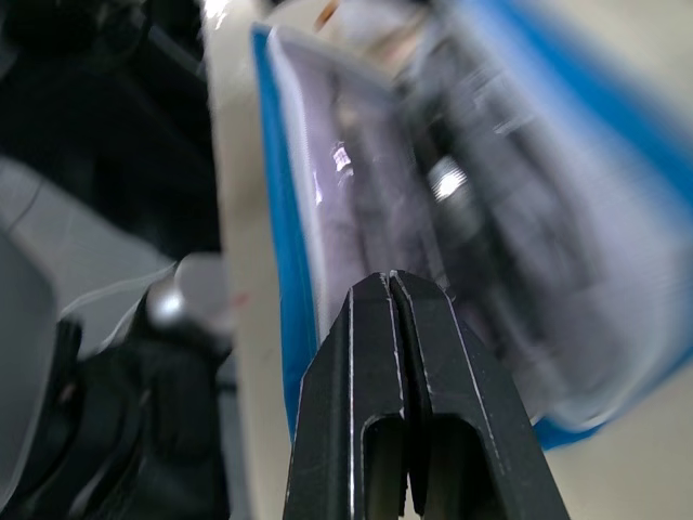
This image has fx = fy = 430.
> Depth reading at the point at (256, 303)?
0.196 metres
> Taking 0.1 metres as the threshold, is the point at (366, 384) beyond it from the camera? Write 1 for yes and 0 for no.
0
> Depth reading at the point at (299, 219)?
0.114 metres
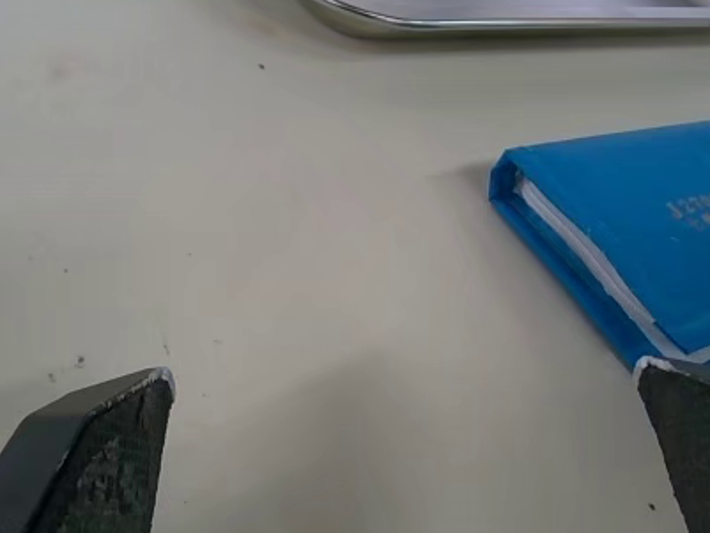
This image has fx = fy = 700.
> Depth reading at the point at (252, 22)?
0.254 metres
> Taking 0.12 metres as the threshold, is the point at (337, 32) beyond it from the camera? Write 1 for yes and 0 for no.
1
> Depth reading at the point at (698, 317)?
0.184 metres
